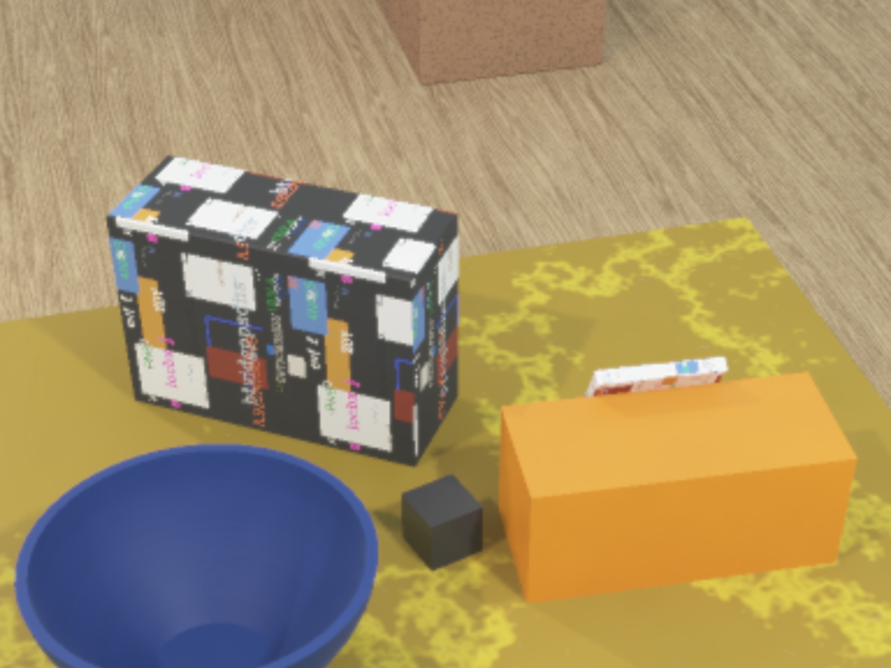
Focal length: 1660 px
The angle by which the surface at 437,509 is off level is 1°.
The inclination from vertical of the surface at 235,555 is 38°.
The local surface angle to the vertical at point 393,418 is 0°.
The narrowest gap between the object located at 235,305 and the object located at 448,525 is 3.6 centimeters.
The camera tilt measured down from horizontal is 35°.
